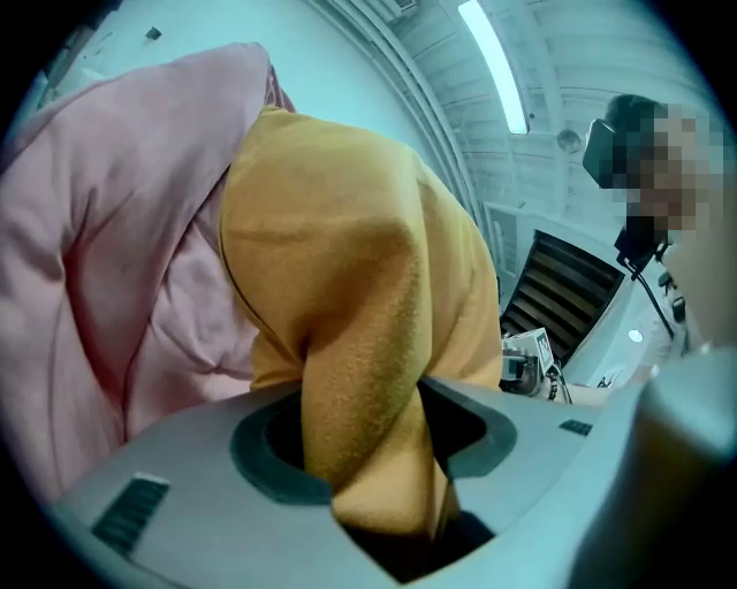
Quick one: depth of the spot at (503, 278)? About 3.12 meters.
Give the depth of the spot at (527, 313) relative to the camera. About 2.16 meters.
Calculate the distance from the spot at (503, 285) to the spot at (434, 158). About 2.97 meters.
Estimate the distance between the camera and the spot at (434, 158). About 2.06 meters.
